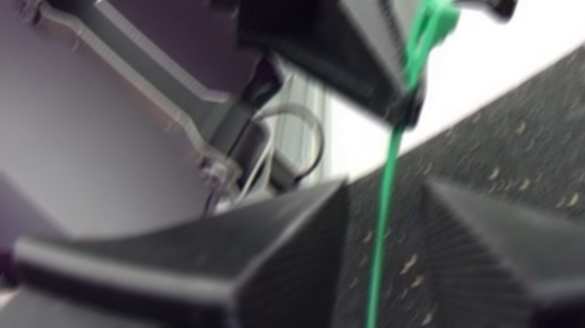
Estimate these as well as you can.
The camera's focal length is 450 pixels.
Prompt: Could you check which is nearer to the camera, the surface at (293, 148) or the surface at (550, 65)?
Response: the surface at (550, 65)

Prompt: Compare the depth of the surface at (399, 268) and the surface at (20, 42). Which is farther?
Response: the surface at (20, 42)

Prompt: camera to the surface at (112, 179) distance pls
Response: 156.8 centimeters

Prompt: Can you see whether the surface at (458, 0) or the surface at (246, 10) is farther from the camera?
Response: the surface at (458, 0)

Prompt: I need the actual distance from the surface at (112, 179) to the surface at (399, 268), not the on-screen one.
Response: 140.7 centimeters

